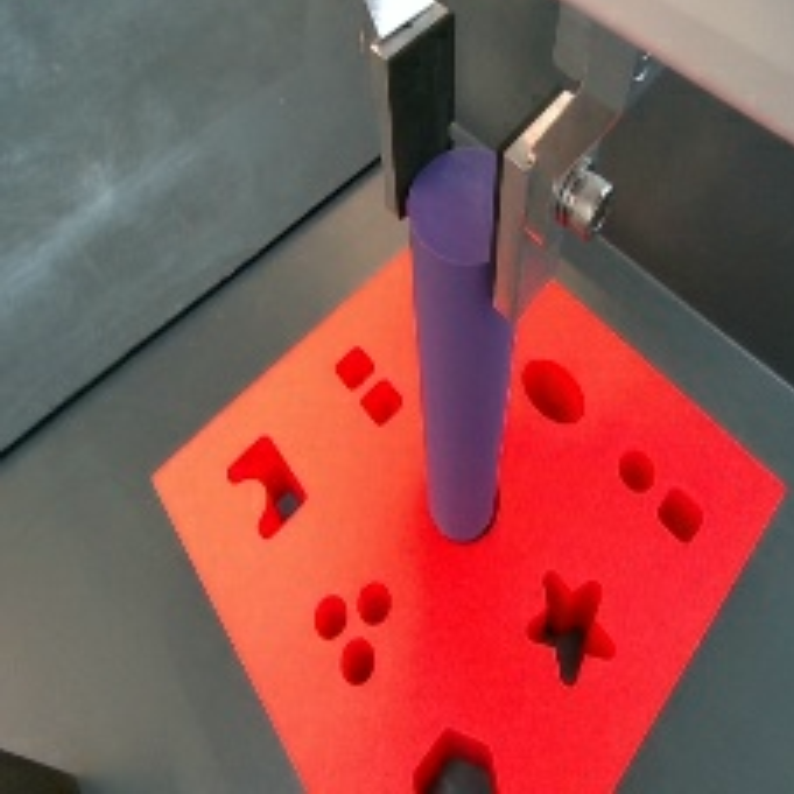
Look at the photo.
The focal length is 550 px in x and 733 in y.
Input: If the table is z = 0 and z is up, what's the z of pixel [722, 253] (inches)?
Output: 1.5 in
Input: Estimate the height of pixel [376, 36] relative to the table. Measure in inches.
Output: 9.0 in
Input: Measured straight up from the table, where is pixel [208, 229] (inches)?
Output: 0.9 in
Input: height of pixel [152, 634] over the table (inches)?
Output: 0.0 in
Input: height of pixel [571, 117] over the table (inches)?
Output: 8.9 in
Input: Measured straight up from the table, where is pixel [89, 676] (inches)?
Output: 0.0 in
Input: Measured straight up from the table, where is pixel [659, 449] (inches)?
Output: 1.9 in
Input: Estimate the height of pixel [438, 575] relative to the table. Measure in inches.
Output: 1.9 in
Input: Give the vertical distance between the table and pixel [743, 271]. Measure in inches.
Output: 1.4 in
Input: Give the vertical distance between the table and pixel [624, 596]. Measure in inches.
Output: 1.9 in
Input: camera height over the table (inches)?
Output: 11.6 in
